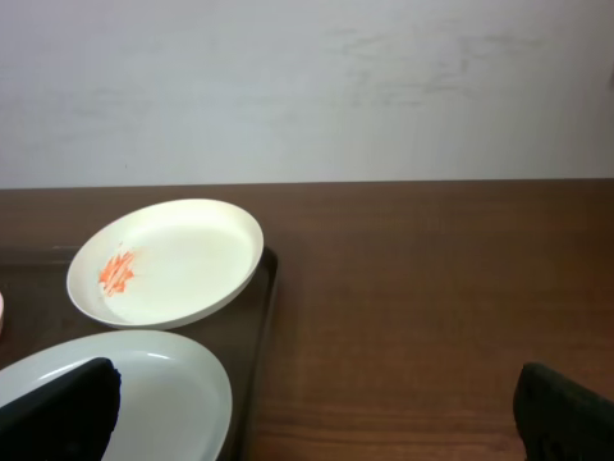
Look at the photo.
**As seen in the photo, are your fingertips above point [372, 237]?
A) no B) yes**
A

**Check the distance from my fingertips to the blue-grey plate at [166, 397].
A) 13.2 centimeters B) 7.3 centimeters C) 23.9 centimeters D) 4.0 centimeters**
C

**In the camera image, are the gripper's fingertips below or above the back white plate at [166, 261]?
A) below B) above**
A

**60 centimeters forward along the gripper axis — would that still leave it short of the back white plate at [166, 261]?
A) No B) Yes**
A

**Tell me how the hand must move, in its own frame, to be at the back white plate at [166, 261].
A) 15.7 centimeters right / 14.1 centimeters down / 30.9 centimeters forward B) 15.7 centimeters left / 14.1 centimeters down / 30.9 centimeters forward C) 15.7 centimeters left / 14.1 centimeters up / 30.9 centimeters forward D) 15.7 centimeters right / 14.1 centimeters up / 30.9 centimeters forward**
B

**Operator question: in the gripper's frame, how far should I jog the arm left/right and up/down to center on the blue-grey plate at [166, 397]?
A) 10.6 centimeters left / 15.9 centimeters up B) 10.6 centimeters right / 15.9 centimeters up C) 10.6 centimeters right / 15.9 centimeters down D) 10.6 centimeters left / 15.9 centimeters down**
D

